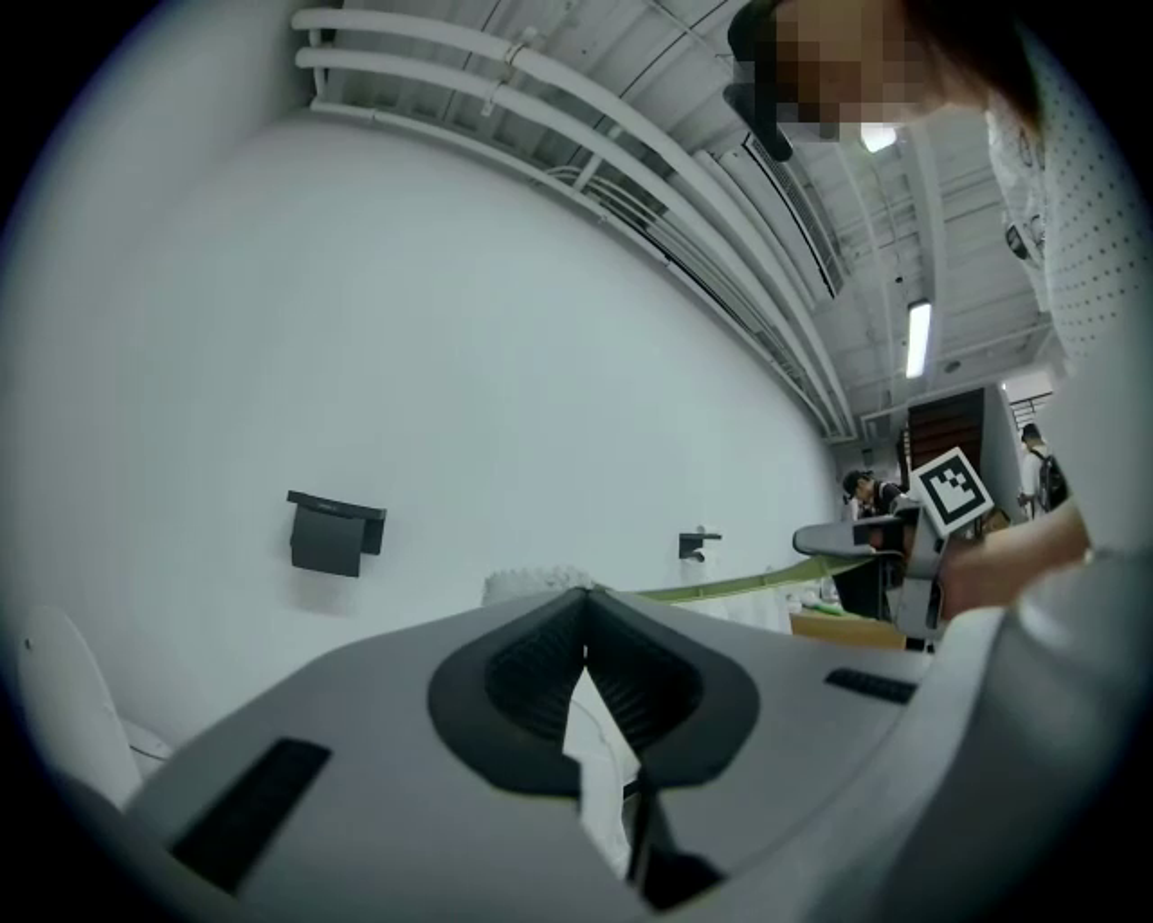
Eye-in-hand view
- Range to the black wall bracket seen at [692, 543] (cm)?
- 95.4 cm
